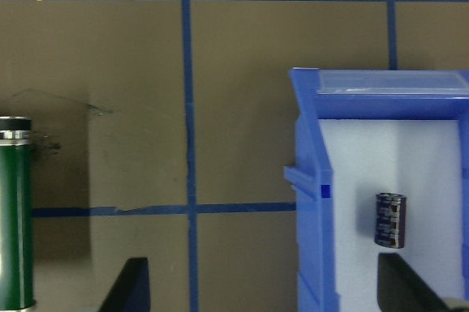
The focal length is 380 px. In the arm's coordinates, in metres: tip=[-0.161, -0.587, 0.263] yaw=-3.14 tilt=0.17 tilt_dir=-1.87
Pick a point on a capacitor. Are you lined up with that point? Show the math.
Capacitor: pixel (389, 230)
Going straight down, the gripper lands at: (232, 194)
Error right in the picture: about 0.165 m
Error up in the picture: about -0.038 m
Picture right, in the arm's axes = (cos(yaw), sin(yaw)) = (cos(-3.14), sin(-3.14)) = (-1.000, -0.002)
Picture up, in the arm's axes = (-sin(yaw), cos(yaw)) = (0.002, -1.000)
Move = error right * picture right + error up * picture up = 0.165 * (-1.000, -0.002) + (-0.038) * (0.002, -1.000) = (-0.165, 0.038) m
Goal = tip + move = (-0.161, -0.587) + (-0.165, 0.038) = (-0.326, -0.549) m
Length of the move = sqrt((-0.165)^2 + 0.038^2) = 0.169 m
Lined up (within 0.02 m)? 0.169 >= 0.02, so no
